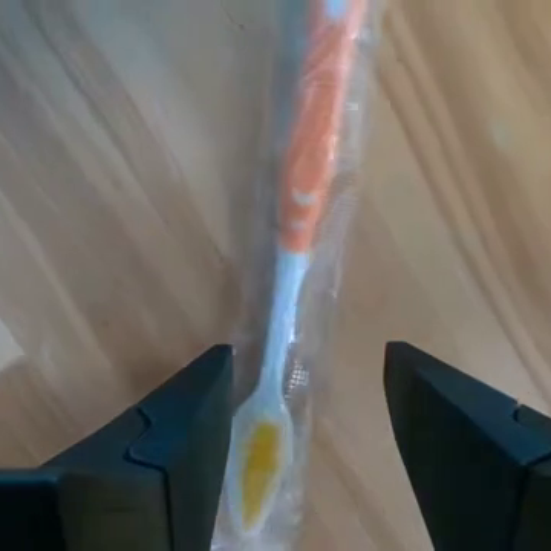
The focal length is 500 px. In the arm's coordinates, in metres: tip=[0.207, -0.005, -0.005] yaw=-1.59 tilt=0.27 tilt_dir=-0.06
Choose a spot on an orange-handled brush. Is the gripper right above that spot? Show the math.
Orange-handled brush: at (291, 291)
Where the gripper would land: (317, 355)
Gap right in the image ≈ -0.006 m
Gap up in the image ≈ 0.014 m
Image right, in the arm's axes = (cos(yaw), sin(yaw)) = (cos(-1.59), sin(-1.59)) = (-0.019, -1.000)
Image up, in the arm's axes = (-sin(yaw), cos(yaw)) = (1.000, -0.019)
Move = gap right × image right + gap up × image up = -0.006 × (-0.019, -1.000) + 0.014 × (1.000, -0.019) = (0.014, 0.006) m
Goal = tip + move = (0.207, -0.005) + (0.014, 0.006) = (0.221, 0.001) m
Distance to move = √(0.014² + 0.006²) = 0.015 m
Lined up (within 0.02 m)? 0.015 < 0.02, so yes
